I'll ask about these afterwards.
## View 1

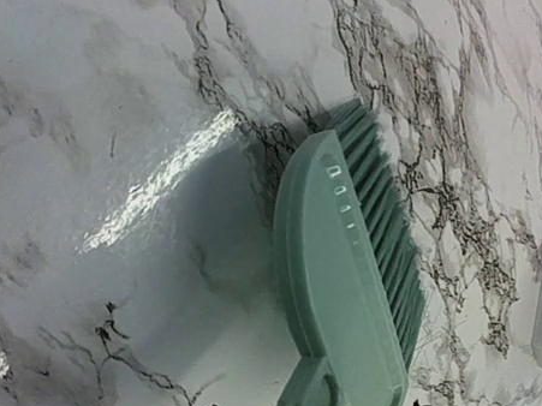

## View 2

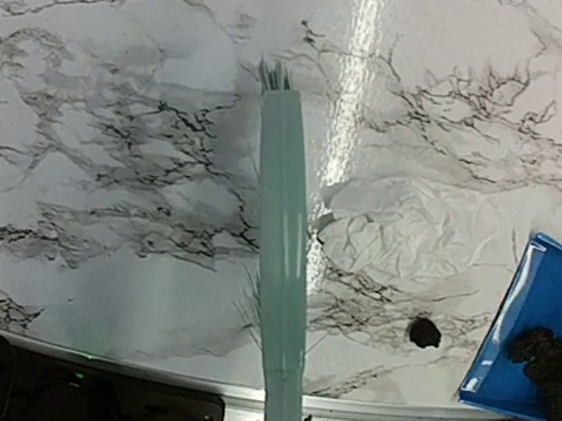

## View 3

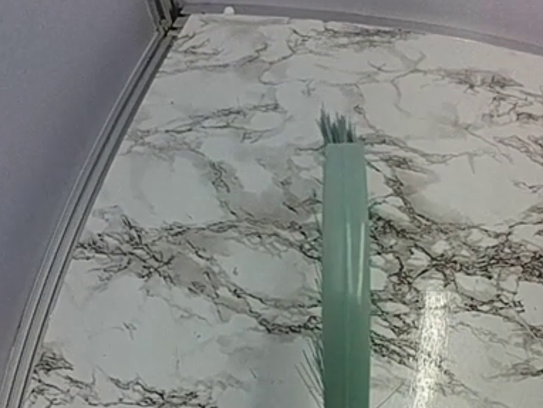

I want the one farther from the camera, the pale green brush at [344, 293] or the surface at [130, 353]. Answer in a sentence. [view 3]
In terms of distance to the camera, between the pale green brush at [344, 293] and the surface at [130, 353] the larger belongs to the surface at [130, 353].
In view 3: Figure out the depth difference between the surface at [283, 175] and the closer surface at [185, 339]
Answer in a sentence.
The camera's distance to the surface at [283, 175] is greater than its distance to the surface at [185, 339] by 2.8in.
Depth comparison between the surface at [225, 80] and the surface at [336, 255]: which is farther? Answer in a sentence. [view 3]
Ranking the surface at [225, 80] and the surface at [336, 255] by depth, the farther comes out as the surface at [225, 80].
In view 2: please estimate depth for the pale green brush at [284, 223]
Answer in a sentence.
The camera depth at the pale green brush at [284, 223] is 3.8in.
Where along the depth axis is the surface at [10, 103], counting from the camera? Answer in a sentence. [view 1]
The depth of the surface at [10, 103] is 4.3in.
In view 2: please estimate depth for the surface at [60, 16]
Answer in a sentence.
The range from the camera to the surface at [60, 16] is 9.4in.
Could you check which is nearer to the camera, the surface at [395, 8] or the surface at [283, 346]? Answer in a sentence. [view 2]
The surface at [395, 8] and the surface at [283, 346] differ in depth, and the closer of them is the surface at [283, 346].
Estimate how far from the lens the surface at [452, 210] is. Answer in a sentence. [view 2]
Seen from the camera, the surface at [452, 210] lies at a depth of 10.7in.
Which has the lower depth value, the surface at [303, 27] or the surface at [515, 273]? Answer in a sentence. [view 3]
Depth-wise, of the surface at [303, 27] and the surface at [515, 273], the nearer is the surface at [515, 273].
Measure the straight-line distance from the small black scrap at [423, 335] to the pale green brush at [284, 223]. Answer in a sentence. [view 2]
The distance of the small black scrap at [423, 335] from the pale green brush at [284, 223] is about 8.4in.
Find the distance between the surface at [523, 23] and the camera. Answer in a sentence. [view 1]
Seen from the camera, the surface at [523, 23] lies at a depth of 11.2in.
